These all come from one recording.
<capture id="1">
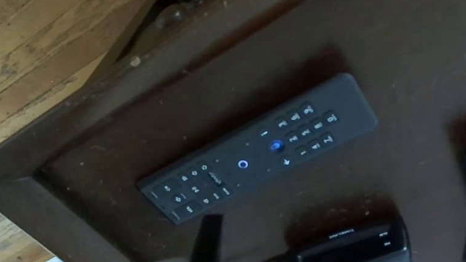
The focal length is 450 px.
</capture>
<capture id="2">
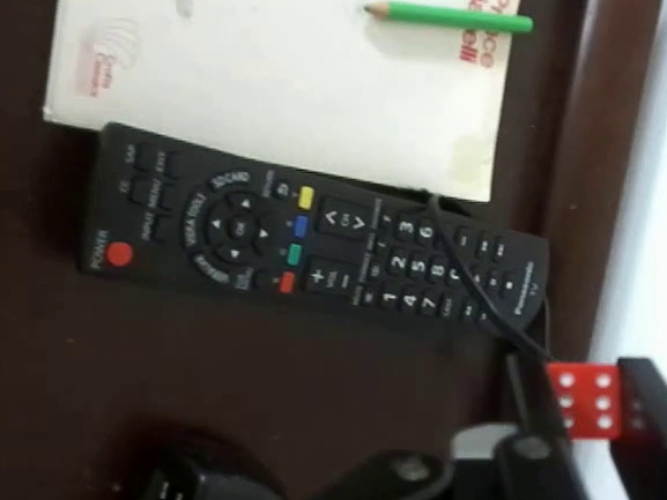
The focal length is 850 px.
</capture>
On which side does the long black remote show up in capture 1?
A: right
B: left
A
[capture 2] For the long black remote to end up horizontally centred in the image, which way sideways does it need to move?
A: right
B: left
A
